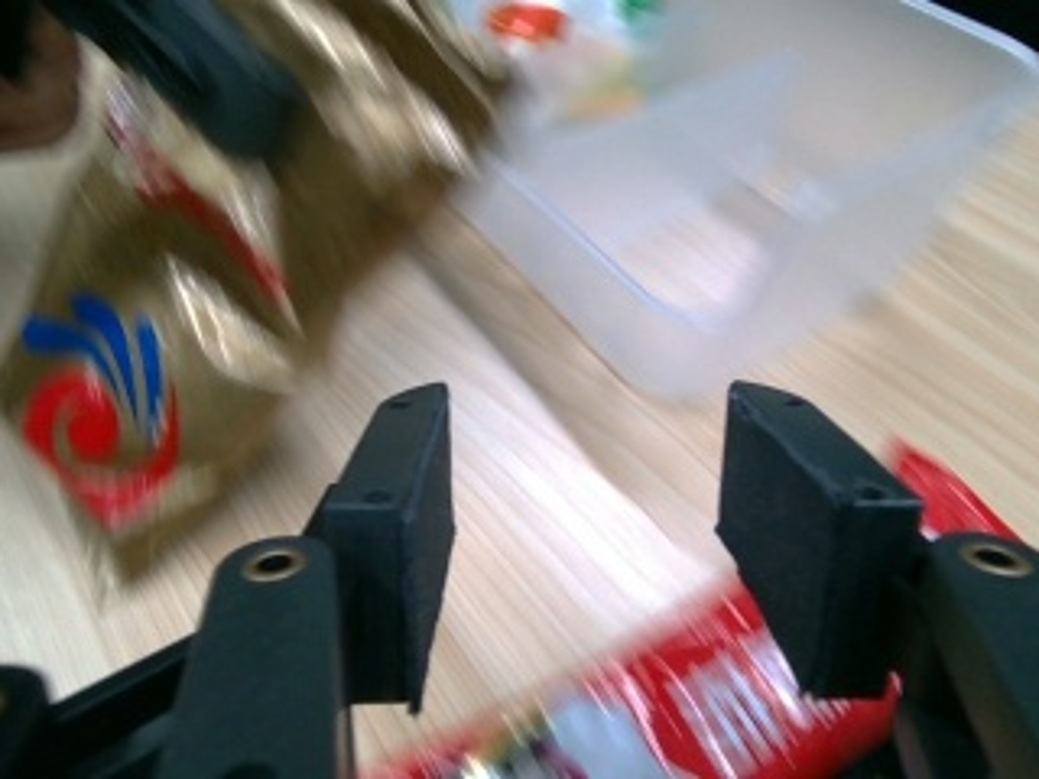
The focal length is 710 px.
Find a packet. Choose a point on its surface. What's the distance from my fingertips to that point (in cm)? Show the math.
Where the fingertips would meet: pixel (583, 430), depth ≈ 11.2 cm
Packet: pixel (212, 251), depth ≈ 17.2 cm
Forward = object depth - fingertip depth = 17.2 - 11.2 = 6.0 cm
Right of the fingertips ≈ -8.6 cm
Down from the fingertips ≈ -4.0 cm
Total distance = √(forward² + right² + down²) = √(6.0² + (-8.6)² + (-4.0)²) = 11.2 cm
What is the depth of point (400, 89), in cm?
16.0
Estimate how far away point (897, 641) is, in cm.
7.4
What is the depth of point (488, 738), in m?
0.15
